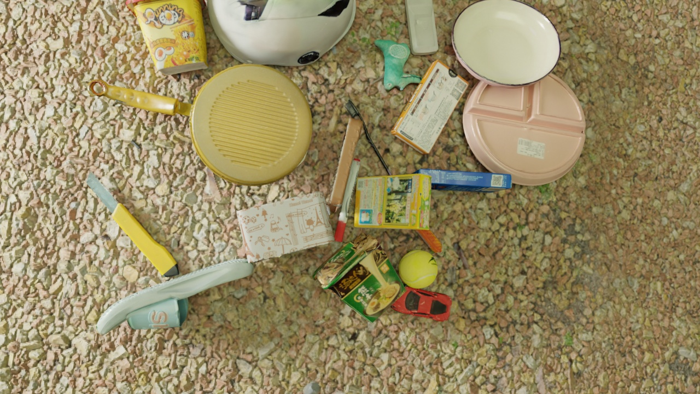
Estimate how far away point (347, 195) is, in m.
0.852
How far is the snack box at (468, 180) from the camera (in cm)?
85.8
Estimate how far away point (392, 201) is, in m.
0.807
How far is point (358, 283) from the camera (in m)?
0.769
